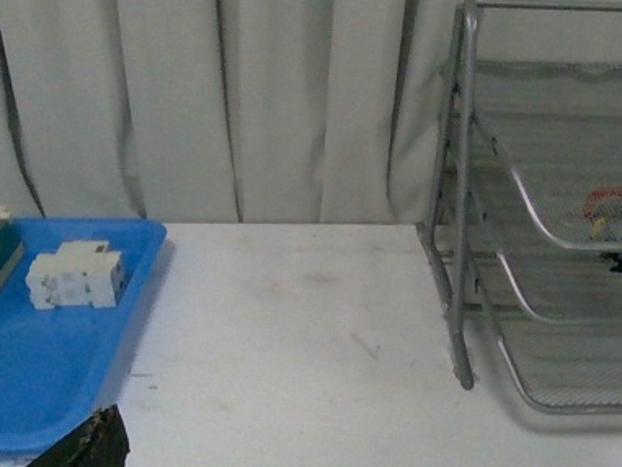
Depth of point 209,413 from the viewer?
Measured from the camera, point 209,413 is 47.5 cm away.
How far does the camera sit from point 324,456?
The estimated depth of point 324,456 from the camera is 43.7 cm.
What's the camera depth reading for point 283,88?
From the lens, point 283,88 is about 66.5 cm away.
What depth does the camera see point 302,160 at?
The estimated depth of point 302,160 from the camera is 70.9 cm.
